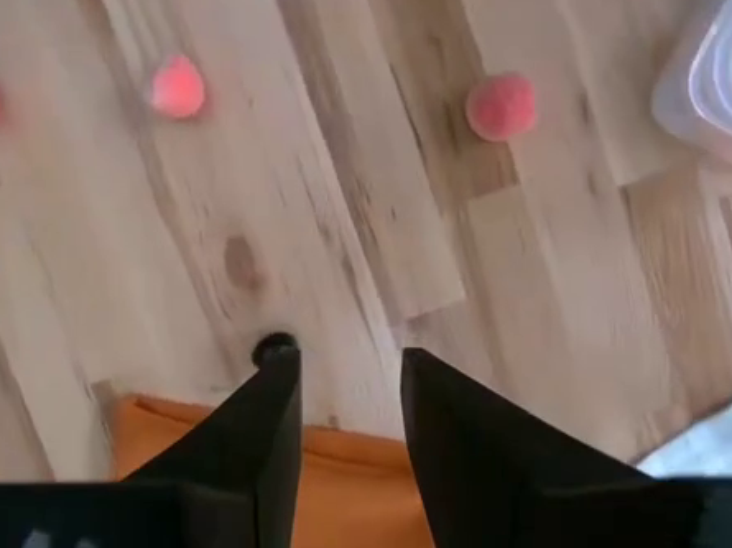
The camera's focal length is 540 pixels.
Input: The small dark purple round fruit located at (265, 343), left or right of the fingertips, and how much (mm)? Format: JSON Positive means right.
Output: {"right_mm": -35}
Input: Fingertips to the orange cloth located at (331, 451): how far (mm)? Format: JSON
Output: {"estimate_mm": 208}
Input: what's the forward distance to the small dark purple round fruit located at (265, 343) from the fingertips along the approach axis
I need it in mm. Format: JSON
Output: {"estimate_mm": 173}
